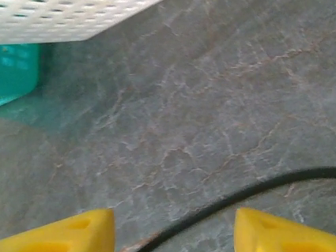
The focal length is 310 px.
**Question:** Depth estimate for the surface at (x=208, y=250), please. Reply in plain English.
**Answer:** From the lens, the surface at (x=208, y=250) is about 16 centimeters away.

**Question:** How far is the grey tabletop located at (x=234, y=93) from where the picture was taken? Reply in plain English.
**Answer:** The grey tabletop located at (x=234, y=93) is at a depth of 15 centimeters.

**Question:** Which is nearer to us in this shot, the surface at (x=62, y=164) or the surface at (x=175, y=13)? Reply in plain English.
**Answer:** Looking at the surface at (x=62, y=164) and the surface at (x=175, y=13), what sits nearer the lens is the surface at (x=175, y=13).

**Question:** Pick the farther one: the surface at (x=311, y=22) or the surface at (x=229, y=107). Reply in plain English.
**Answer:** When the surface at (x=311, y=22) and the surface at (x=229, y=107) are compared by camera distance, the farther is the surface at (x=229, y=107).

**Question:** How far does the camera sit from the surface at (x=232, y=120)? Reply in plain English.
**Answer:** The distance from the camera to the surface at (x=232, y=120) is 15 centimeters.

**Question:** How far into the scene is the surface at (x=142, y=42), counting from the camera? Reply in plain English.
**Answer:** The depth of the surface at (x=142, y=42) is 20 centimeters.

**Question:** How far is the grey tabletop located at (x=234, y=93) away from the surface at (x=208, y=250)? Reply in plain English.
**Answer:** The estimated distance from the surface at (x=208, y=250) to the grey tabletop located at (x=234, y=93) is 8 centimeters.

